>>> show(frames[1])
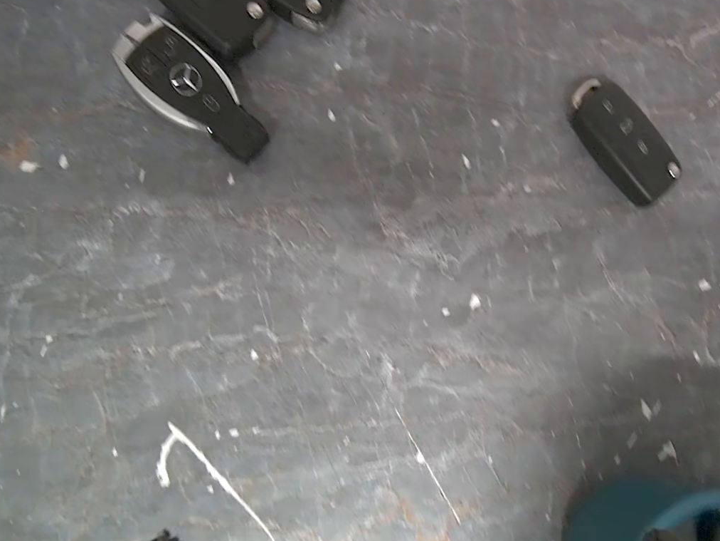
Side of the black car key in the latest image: right.
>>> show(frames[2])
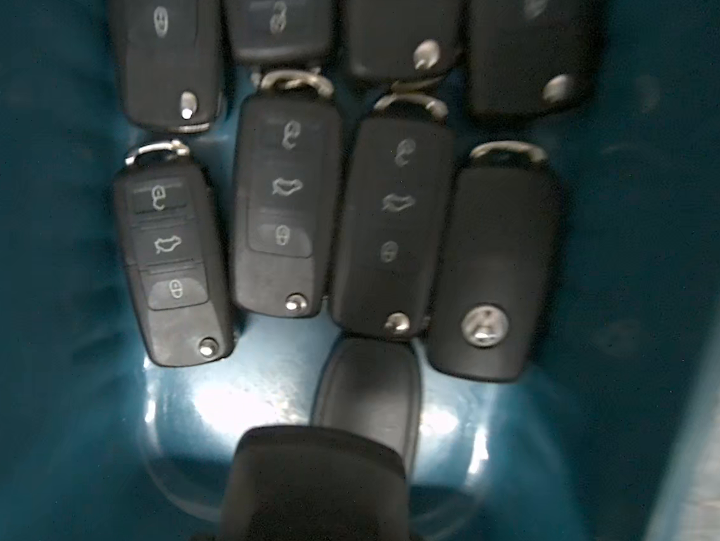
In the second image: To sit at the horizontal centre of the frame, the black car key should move right.
